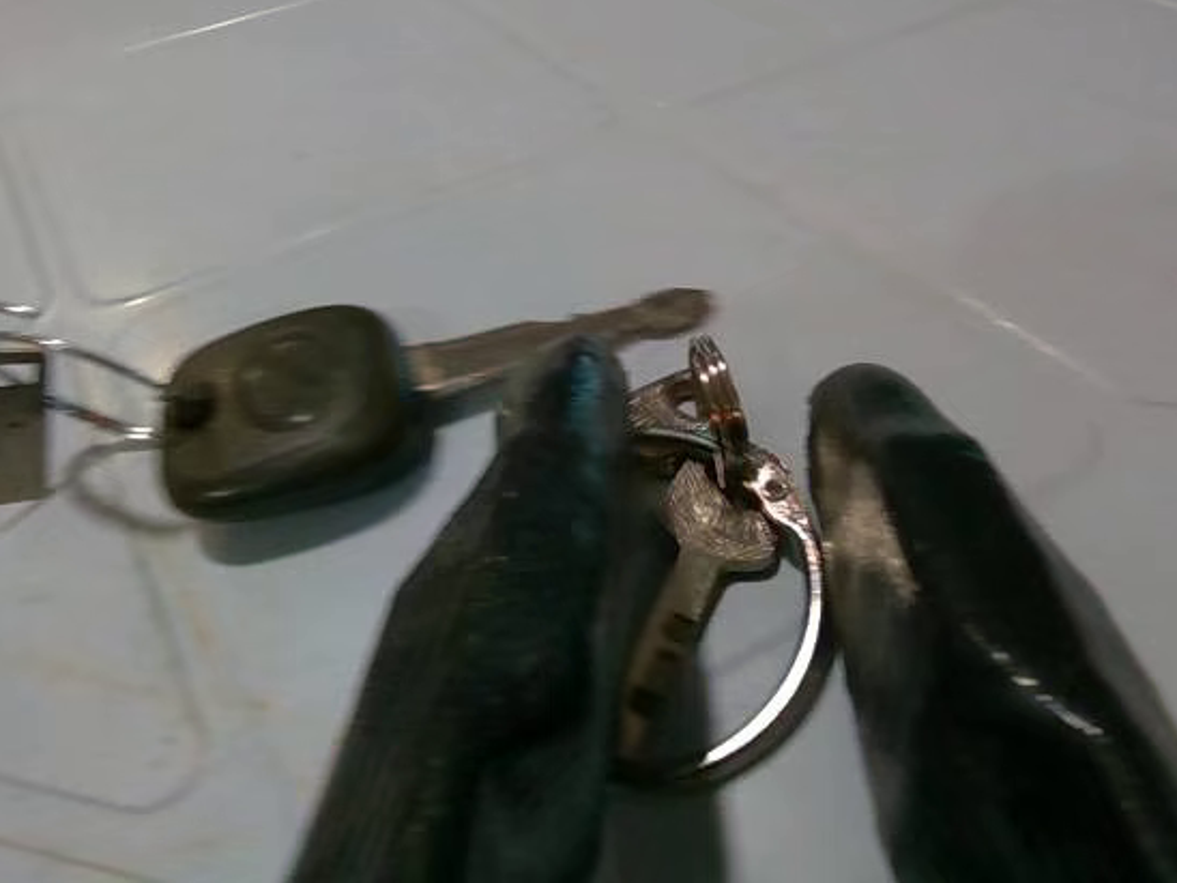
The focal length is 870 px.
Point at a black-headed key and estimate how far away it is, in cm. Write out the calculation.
Position in the image: (299, 411)
Edges: (161, 447), (710, 303)
Span in the image = √((710 - 161)² + (447 - 303)²) = 568 px
Real span ≈ 8.2 cm
Depth = focal length · real span / span in the image = 870 · 8.2 / 568 = 12.6 cm
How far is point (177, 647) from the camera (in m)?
0.11
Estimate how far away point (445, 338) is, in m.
0.14
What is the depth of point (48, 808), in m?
0.10
